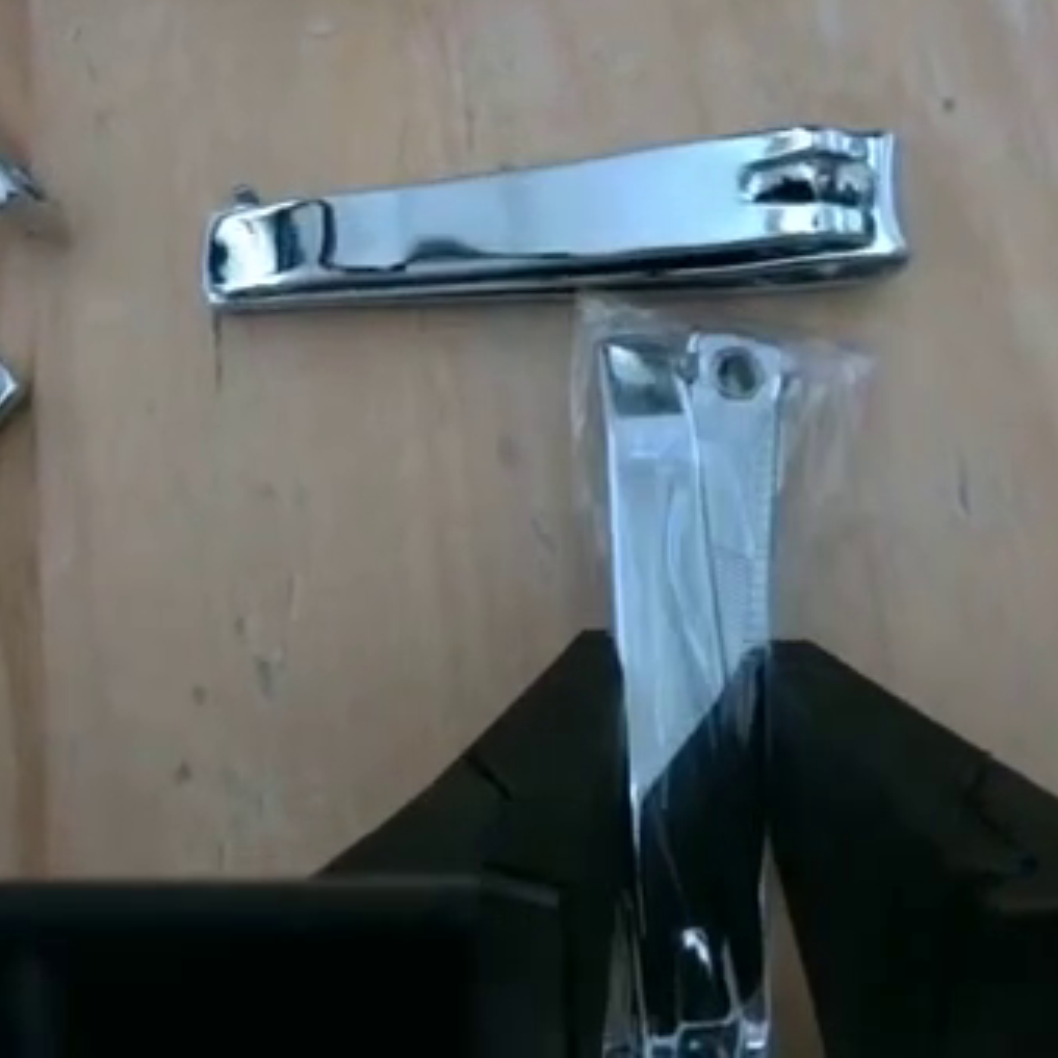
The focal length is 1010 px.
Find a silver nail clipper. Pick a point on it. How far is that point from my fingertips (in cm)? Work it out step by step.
Where the fingertips would meet: pixel (681, 673), depth ≈ 10.9 cm
Silver nail clipper: pixel (756, 210), depth ≈ 10.0 cm
Ahead = object depth - fingertip depth = 10.0 - 10.9 = -0.9 cm
Right of the fingertips ≈ 0.7 cm
Down from the fingertips ≈ -4.8 cm
Straight-line distance = sqrt(ahead^2 + right^2 + down^2) = sqrt((-0.9)^2 + 0.7^2 + (-4.8)^2) = 4.9 cm
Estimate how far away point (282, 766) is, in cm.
9.8
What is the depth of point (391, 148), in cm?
10.6
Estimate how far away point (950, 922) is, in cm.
6.0
